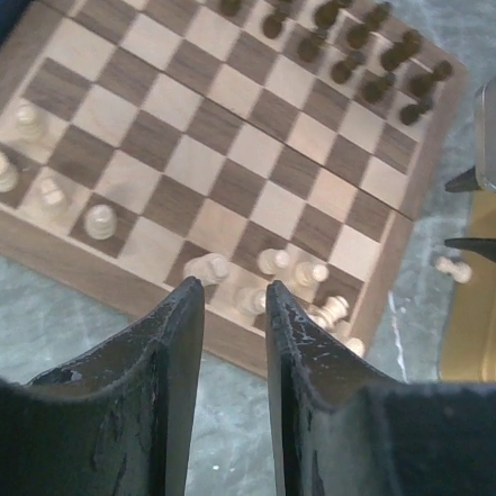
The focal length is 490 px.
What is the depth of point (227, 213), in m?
0.31
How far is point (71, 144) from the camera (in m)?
0.28
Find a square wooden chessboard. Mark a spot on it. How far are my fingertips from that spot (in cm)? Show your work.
Where the fingertips would meet: pixel (234, 286), depth ≈ 14.9 cm
Square wooden chessboard: pixel (204, 133), depth ≈ 31.1 cm
Ahead = object depth − fingertip depth = 31.1 − 14.9 = 16.2 cm
Right of the fingertips ≈ -2.6 cm
Down from the fingertips ≈ -7.9 cm
Straight-line distance = √(ahead² + right² + down²) = √(16.2² + (-2.6)² + (-7.9)²) = 18.2 cm
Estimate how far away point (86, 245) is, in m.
0.28
